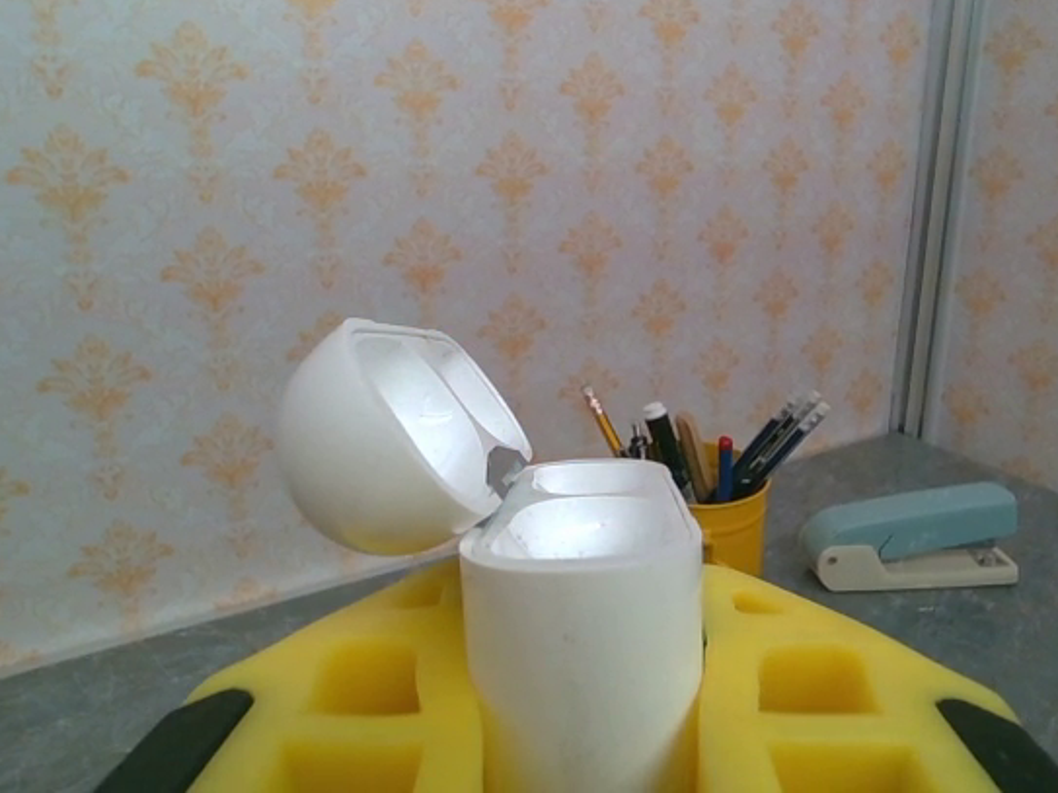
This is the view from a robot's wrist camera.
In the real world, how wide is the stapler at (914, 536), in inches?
roughly 2.6 in
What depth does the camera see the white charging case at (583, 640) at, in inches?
About 2.3 in.
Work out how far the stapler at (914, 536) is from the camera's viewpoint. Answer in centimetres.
Roughly 53.3 cm from the viewpoint.
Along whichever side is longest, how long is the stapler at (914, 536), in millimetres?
Around 145 mm long.
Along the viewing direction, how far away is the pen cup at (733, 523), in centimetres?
About 42.1 cm.
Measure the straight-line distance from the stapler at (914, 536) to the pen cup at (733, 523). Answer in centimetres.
I get 19.1 cm.
